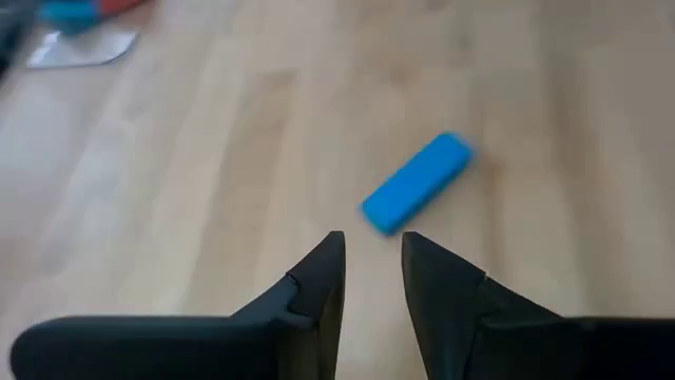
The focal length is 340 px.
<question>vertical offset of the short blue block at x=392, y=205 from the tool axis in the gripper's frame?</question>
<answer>down: 0.022 meters</answer>
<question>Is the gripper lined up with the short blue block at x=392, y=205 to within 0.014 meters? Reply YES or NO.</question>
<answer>NO</answer>
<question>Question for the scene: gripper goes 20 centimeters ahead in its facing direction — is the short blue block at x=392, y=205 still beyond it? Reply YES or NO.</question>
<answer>NO</answer>
